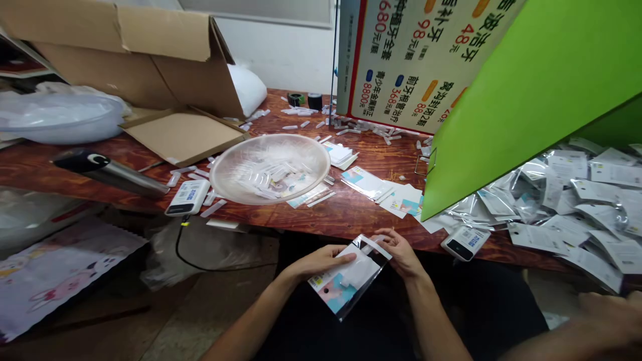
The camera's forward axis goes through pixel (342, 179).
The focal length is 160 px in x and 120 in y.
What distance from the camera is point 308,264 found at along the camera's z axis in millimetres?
319

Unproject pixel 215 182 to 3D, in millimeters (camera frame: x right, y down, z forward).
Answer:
(-338, 12, 424)

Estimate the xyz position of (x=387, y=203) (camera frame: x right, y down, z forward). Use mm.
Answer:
(151, 107, 522)

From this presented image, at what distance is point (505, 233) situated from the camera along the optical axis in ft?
1.636

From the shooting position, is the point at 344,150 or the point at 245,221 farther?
the point at 344,150

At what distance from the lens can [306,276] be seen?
0.325 metres

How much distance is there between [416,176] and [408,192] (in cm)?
11.9

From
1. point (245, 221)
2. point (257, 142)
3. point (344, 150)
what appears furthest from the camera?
point (344, 150)

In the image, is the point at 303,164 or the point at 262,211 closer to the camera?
the point at 262,211

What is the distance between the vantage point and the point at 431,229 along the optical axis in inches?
18.78

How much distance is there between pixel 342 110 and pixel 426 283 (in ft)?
3.101

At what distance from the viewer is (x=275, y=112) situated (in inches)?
35.94

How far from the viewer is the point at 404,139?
797mm

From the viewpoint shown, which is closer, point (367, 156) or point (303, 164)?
point (303, 164)

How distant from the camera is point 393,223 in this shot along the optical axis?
47.5cm

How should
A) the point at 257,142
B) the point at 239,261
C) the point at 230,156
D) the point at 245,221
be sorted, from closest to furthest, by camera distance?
the point at 245,221 → the point at 230,156 → the point at 257,142 → the point at 239,261

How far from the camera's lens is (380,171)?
0.625 meters

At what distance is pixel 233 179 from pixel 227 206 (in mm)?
114

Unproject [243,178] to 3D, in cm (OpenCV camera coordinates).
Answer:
(-33.1, -0.4, 53.7)

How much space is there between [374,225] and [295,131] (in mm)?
677

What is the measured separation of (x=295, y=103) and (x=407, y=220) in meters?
1.018

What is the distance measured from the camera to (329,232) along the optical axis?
1.447ft

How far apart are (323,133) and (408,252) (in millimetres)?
715
